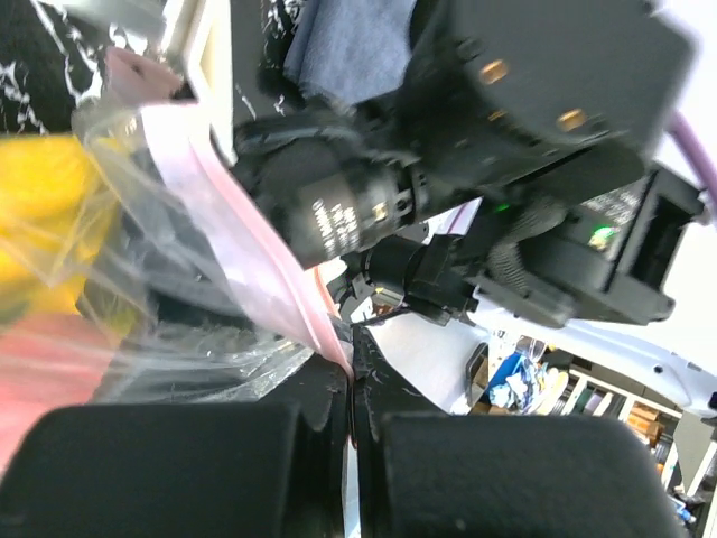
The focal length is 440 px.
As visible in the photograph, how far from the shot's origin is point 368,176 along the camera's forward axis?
160mm

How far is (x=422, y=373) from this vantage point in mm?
711

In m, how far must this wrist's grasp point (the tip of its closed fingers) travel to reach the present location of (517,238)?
0.075

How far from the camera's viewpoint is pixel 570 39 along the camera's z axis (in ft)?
0.329

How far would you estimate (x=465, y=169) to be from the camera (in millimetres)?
136

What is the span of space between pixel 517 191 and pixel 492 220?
29mm

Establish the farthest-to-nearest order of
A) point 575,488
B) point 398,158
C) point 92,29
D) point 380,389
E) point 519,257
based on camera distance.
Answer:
point 92,29 → point 519,257 → point 398,158 → point 380,389 → point 575,488

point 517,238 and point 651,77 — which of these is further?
point 517,238

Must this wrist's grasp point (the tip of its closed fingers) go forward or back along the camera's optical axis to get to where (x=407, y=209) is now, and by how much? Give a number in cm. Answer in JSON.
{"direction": "forward", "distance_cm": 2.5}

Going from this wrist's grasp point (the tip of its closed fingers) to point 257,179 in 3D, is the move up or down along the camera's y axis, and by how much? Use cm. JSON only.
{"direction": "up", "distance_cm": 5.1}

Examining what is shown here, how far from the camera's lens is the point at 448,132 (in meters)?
0.124

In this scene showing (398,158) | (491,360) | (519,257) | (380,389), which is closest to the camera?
(380,389)

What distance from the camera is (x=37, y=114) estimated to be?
248 millimetres

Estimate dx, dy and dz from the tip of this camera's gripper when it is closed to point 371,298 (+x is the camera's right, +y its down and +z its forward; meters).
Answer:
(0.016, 0.012, 0.391)

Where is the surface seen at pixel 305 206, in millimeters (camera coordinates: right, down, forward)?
(-19, -23, 153)

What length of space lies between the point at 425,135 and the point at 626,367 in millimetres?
298

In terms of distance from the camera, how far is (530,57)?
0.327 feet

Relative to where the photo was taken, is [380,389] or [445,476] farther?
[380,389]

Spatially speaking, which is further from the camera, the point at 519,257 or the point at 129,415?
the point at 519,257

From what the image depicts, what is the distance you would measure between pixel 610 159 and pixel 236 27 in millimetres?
301

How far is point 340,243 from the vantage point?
0.552 ft

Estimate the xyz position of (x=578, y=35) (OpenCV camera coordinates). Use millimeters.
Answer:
(51, -55, 100)

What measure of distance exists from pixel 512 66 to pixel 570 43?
1.5 cm

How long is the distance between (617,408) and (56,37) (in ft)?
14.403

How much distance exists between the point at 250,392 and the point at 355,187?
0.084 m

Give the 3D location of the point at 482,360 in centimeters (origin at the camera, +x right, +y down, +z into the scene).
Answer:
(24.3, 17.4, 86.9)

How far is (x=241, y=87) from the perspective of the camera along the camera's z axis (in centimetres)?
33.7
